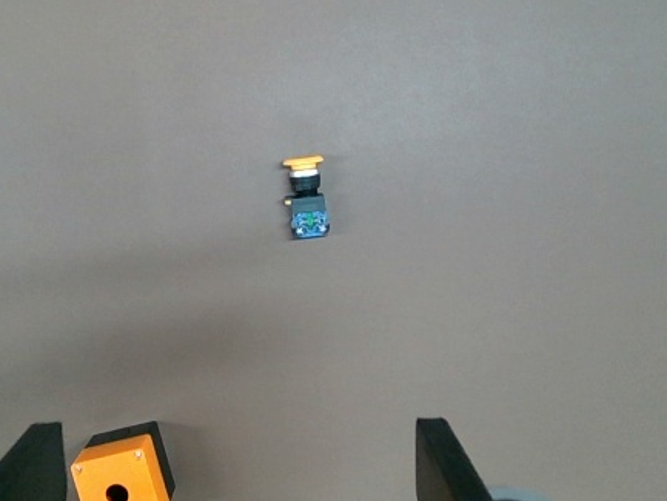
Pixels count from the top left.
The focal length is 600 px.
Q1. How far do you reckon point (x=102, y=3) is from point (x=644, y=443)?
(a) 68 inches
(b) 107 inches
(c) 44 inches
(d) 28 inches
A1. (d) 28 inches

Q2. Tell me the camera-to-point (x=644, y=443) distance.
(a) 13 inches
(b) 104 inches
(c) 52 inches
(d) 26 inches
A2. (d) 26 inches

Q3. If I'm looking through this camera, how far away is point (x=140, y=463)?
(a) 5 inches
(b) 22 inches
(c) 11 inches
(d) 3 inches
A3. (b) 22 inches

